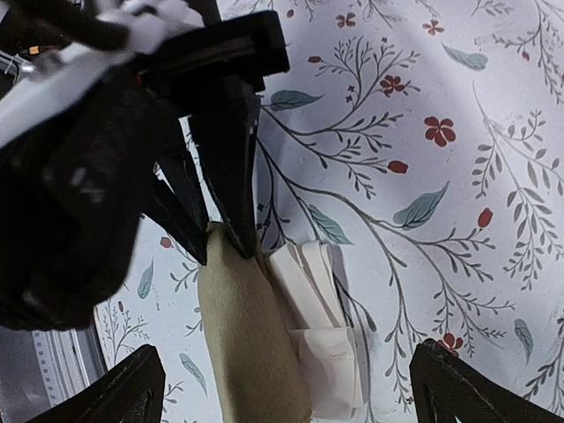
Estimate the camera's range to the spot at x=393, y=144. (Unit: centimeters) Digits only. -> 14.0
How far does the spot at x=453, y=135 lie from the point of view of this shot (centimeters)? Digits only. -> 12.8
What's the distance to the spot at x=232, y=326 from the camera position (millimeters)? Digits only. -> 119
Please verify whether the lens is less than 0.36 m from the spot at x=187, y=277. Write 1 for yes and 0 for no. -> 1
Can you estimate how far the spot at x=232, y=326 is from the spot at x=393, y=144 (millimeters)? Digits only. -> 114
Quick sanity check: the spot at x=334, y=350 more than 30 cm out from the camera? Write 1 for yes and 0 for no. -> 0
